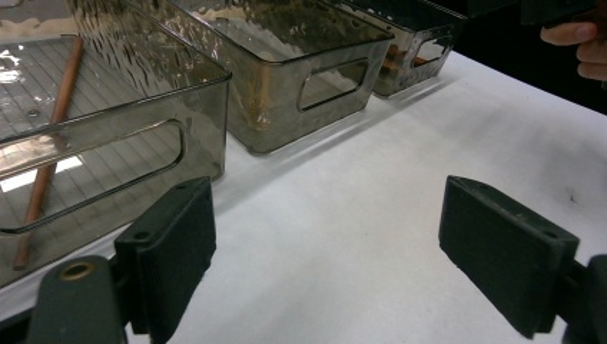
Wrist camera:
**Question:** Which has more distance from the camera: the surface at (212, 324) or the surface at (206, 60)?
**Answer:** The surface at (206, 60).

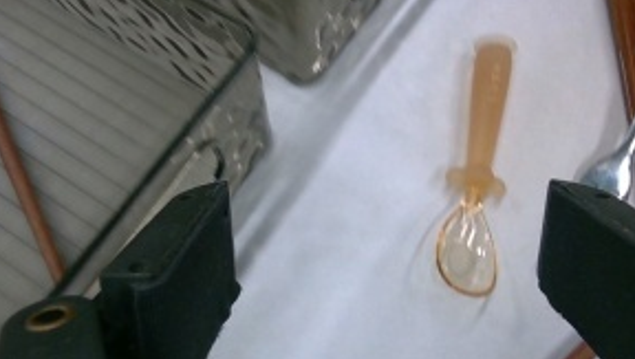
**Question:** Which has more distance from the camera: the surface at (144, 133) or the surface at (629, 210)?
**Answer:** The surface at (144, 133).

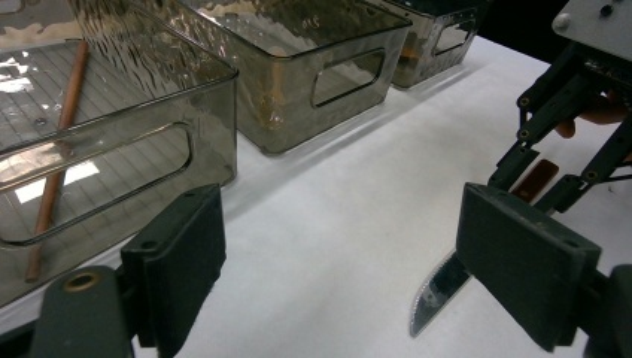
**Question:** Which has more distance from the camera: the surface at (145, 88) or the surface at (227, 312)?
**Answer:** The surface at (145, 88).

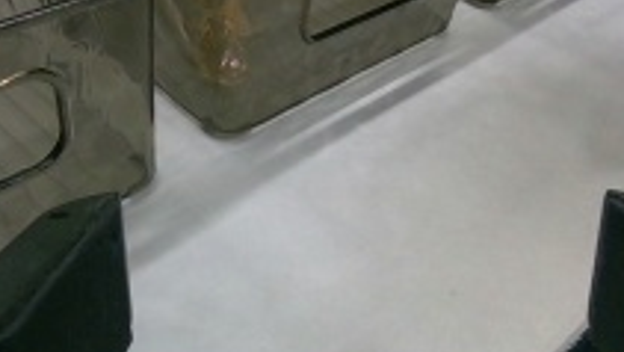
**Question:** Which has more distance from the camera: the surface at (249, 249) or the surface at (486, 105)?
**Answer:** The surface at (486, 105).

